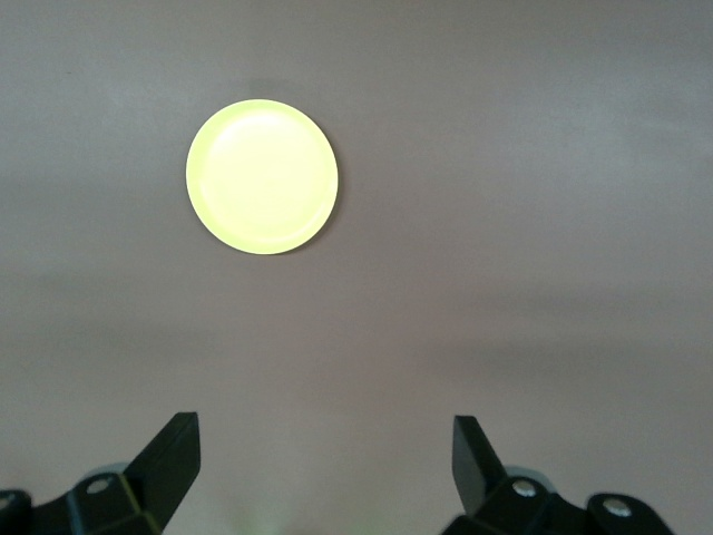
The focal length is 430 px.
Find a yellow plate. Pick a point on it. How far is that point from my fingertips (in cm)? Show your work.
Where the fingertips would meet: at (330, 426), depth ≈ 16.4 cm
Yellow plate: at (261, 167), depth ≈ 53.2 cm
Forward = object depth − fingertip depth = 53.2 − 16.4 = 36.8 cm
Right of the fingertips ≈ -11.0 cm
Down from the fingertips ≈ -18.5 cm
Straight-line distance = √(forward² + right² + down²) = √(36.8² + (-11.0)² + (-18.5)²) = 42.6 cm
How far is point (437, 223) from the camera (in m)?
0.548
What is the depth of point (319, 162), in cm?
52.6
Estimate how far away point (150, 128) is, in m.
0.528
